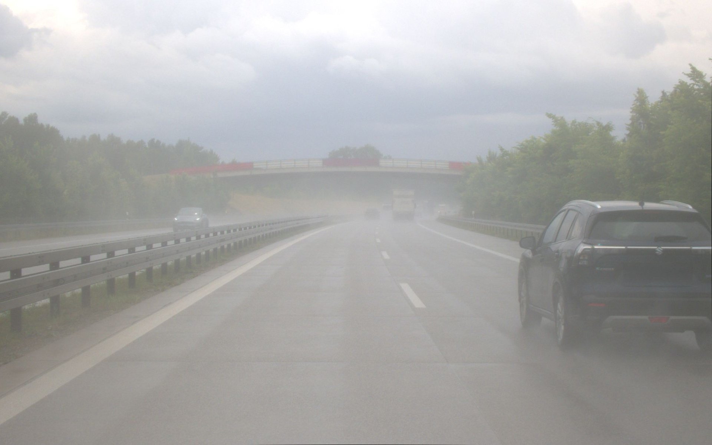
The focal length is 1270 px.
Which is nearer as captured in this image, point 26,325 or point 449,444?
point 449,444

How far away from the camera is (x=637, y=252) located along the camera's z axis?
436 inches

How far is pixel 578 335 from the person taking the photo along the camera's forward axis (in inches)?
444

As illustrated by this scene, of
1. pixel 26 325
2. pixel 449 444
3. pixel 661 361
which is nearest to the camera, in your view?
pixel 449 444

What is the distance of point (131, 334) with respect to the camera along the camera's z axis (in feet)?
48.6

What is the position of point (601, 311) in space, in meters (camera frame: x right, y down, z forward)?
(2.15, 0.81, 11.04)

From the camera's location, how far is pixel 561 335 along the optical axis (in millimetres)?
11035

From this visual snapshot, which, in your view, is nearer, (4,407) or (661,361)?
(4,407)

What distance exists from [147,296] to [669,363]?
10579mm

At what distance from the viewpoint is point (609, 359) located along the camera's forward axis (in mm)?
11122

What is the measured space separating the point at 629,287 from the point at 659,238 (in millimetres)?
504

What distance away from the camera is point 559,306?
11.1m

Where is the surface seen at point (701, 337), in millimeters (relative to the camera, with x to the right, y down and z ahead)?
(3000, 1025, 10977)

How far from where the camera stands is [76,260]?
15938 mm

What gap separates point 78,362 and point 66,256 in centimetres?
419

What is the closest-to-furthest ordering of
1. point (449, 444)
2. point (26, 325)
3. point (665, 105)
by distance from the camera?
point (449, 444) → point (26, 325) → point (665, 105)

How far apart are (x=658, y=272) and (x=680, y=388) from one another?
100cm

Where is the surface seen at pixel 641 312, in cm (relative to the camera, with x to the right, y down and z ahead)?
(249, 81, 1100)

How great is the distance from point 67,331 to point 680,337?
7.79 metres

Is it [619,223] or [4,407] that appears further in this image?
[619,223]

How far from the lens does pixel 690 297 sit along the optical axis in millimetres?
11013

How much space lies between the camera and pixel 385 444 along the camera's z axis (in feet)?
26.5

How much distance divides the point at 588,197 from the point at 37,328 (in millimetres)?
7492
